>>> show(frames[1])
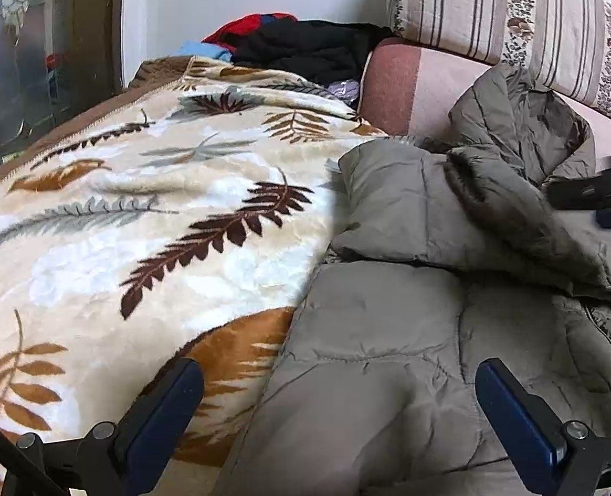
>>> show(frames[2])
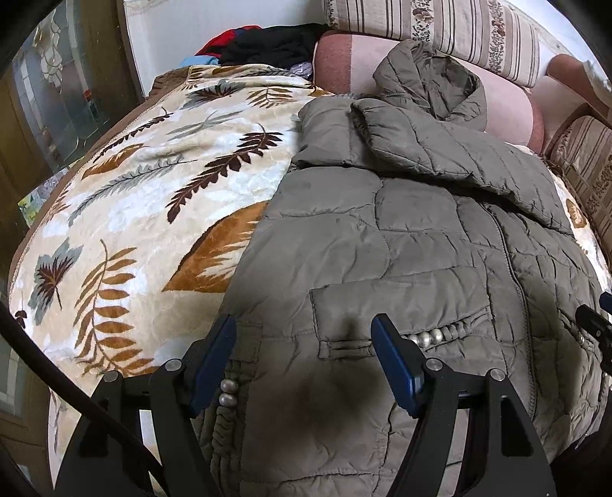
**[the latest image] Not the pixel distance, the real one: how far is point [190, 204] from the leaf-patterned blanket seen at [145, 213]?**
2.5 inches

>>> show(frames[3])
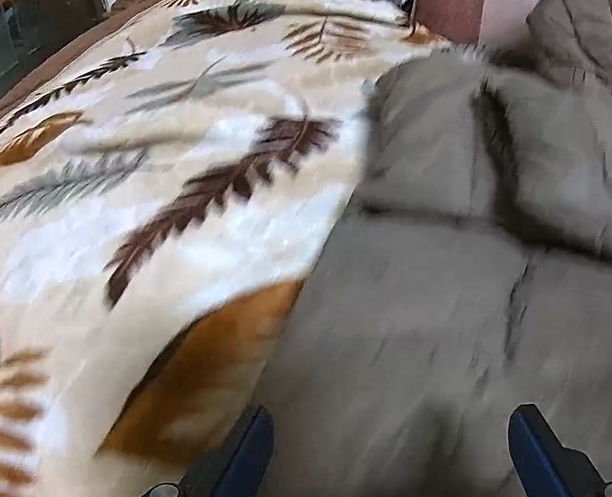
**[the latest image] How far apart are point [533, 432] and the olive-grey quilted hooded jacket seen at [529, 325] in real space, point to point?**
3.8 inches

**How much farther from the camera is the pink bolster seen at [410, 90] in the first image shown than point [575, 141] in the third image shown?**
14.1 inches

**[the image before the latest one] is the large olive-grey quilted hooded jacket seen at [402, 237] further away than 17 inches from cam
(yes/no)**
no

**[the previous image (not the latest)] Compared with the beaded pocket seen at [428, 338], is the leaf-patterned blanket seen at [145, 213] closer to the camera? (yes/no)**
no

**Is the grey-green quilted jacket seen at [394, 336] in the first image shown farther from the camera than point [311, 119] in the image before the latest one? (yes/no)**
no

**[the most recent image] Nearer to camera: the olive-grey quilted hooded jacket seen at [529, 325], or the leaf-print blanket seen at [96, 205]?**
the olive-grey quilted hooded jacket

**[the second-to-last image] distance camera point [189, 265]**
7.7 inches

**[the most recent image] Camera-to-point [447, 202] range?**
8.2 inches

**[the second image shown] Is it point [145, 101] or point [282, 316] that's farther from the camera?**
point [145, 101]

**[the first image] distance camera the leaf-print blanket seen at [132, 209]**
11.4 inches

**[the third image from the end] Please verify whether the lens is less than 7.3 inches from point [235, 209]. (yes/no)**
no

